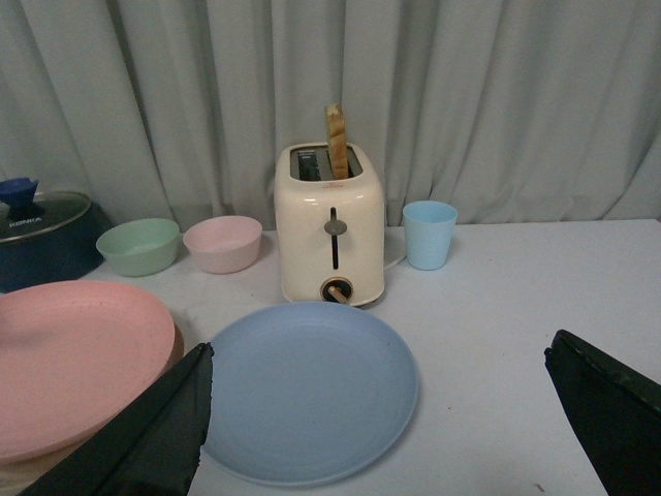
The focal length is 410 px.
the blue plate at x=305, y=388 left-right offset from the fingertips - 3.5 centimetres left
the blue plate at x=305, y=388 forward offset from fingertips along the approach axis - 21.8 centimetres
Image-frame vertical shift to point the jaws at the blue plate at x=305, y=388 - down
